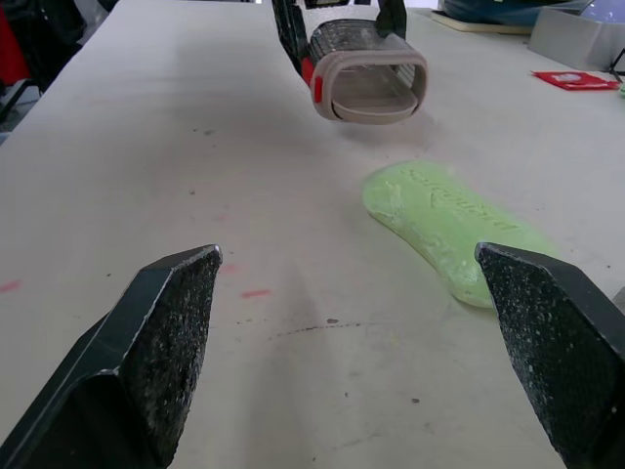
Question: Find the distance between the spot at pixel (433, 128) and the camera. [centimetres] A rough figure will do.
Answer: Close to 30 centimetres.

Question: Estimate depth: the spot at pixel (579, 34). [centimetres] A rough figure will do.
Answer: Somewhere near 48 centimetres.

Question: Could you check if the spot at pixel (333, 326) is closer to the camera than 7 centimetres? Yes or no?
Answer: No.

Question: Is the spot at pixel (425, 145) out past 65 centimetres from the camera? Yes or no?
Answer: No.

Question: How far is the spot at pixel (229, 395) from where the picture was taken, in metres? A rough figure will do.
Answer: It's 0.11 metres away.

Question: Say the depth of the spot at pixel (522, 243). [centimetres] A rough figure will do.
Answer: That's 15 centimetres.

